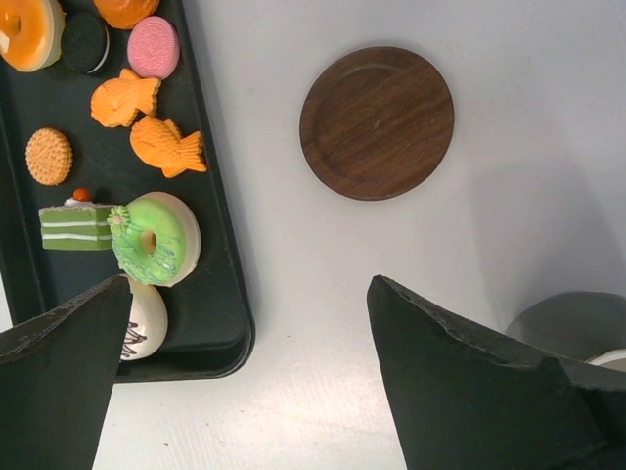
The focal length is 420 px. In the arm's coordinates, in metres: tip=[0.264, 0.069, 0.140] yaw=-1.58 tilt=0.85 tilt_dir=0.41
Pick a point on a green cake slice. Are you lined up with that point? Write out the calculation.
Green cake slice: pixel (72, 224)
Where the gripper would land if lowered vertically: (338, 235)
Gap right in the image ≈ -0.199 m
Gap up in the image ≈ 0.001 m
Image right, in the arm's axes = (cos(yaw), sin(yaw)) = (cos(-1.58), sin(-1.58)) = (-0.009, -1.000)
Image up, in the arm's axes = (-sin(yaw), cos(yaw)) = (1.000, -0.009)
Move = gap right * image right + gap up * image up = -0.199 * (-0.009, -1.000) + 0.001 * (1.000, -0.009) = (0.003, 0.199) m
Goal = tip + move = (0.264, 0.069) + (0.003, 0.199) = (0.267, 0.268) m
Length of the move = sqrt(0.003^2 + 0.199^2) = 0.199 m
Lined up (within 0.02 m)? 0.199 >= 0.02, so no
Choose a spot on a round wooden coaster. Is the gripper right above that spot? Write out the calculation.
Round wooden coaster: pixel (379, 112)
Where the gripper would land if lowered vertically: (338, 235)
Gap right in the image ≈ 0.023 m
Gap up in the image ≈ 0.074 m
Image right, in the arm's axes = (cos(yaw), sin(yaw)) = (cos(-1.58), sin(-1.58)) = (-0.009, -1.000)
Image up, in the arm's axes = (-sin(yaw), cos(yaw)) = (1.000, -0.009)
Move = gap right * image right + gap up * image up = 0.023 * (-0.009, -1.000) + 0.074 * (1.000, -0.009) = (0.074, -0.024) m
Goal = tip + move = (0.264, 0.069) + (0.074, -0.024) = (0.338, 0.045) m
Length of the move = sqrt(0.074^2 + (-0.024)^2) = 0.078 m
Lined up (within 0.02 m)? 0.078 >= 0.02, so no
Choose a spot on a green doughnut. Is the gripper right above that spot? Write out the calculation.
Green doughnut: pixel (156, 239)
Where the gripper would land if lowered vertically: (338, 235)
Gap right in the image ≈ -0.120 m
Gap up in the image ≈ -0.006 m
Image right, in the arm's axes = (cos(yaw), sin(yaw)) = (cos(-1.58), sin(-1.58)) = (-0.009, -1.000)
Image up, in the arm's axes = (-sin(yaw), cos(yaw)) = (1.000, -0.009)
Move = gap right * image right + gap up * image up = -0.120 * (-0.009, -1.000) + (-0.006) * (1.000, -0.009) = (-0.005, 0.120) m
Goal = tip + move = (0.264, 0.069) + (-0.005, 0.120) = (0.259, 0.189) m
Length of the move = sqrt((-0.005)^2 + 0.120^2) = 0.120 m
Lined up (within 0.02 m)? 0.120 >= 0.02, so no
